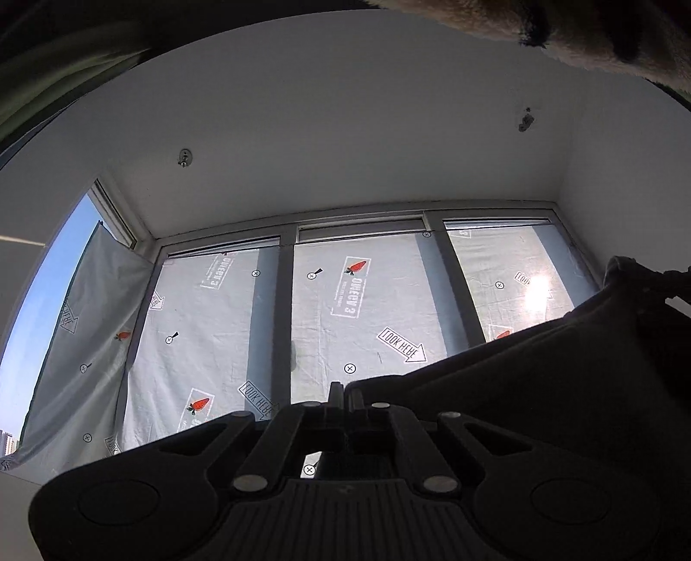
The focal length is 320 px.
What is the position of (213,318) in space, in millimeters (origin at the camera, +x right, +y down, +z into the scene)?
(-439, 18, 1030)

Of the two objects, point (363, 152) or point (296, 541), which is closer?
point (296, 541)

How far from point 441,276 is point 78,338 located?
120.9 centimetres

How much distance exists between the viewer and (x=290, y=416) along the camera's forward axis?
0.094 meters

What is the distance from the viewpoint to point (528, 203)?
1243mm

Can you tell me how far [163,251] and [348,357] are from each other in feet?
3.146

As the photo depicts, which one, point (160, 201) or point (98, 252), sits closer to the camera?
point (98, 252)

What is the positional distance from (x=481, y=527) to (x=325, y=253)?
3.804ft

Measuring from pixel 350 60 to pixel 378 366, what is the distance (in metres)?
0.925

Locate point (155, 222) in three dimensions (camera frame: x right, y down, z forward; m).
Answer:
(-0.827, -0.397, 1.210)

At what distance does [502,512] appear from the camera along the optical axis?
48 mm

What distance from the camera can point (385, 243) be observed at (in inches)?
46.57

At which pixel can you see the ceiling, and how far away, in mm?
(345,128), 957 mm

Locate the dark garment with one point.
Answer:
[540,366]

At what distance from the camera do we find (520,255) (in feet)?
3.663

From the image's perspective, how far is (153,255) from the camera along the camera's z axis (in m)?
1.253

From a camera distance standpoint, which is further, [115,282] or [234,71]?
[115,282]

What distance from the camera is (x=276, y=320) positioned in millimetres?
1014

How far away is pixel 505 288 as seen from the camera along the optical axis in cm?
103.4
